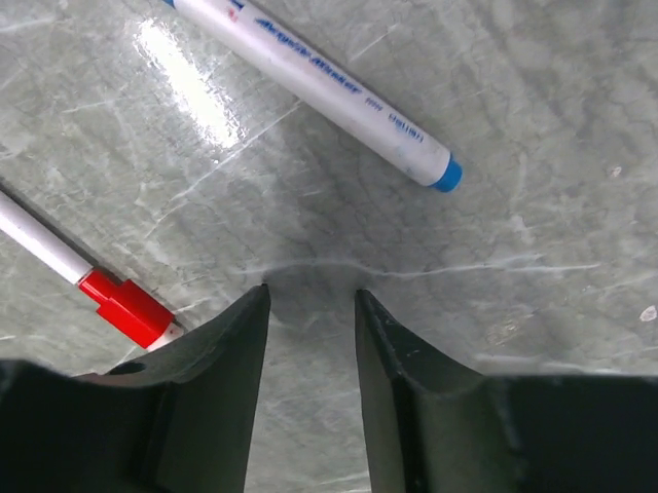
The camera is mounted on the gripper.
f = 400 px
Q1. Can I get the width of the red cap seen at (129, 307)? I need it in cm.
A1. 1.6

Q2. From end to end, how long is the red cap seen at (129, 307)? I need it in cm.
A2. 3.4

Q3. Which is farther out, the blue cap seen at (450, 179) or the red cap seen at (129, 307)?
A3. red cap

Q4. Tell me how far into the scene the white marker pen seen at (233, 21) sits, measured from the camera. I need it in cm.
A4. 10.3

Q5. Estimate how far the blue cap seen at (450, 179) lies from the white marker pen seen at (233, 21) in the physical scene. I need it in cm.
A5. 7.4

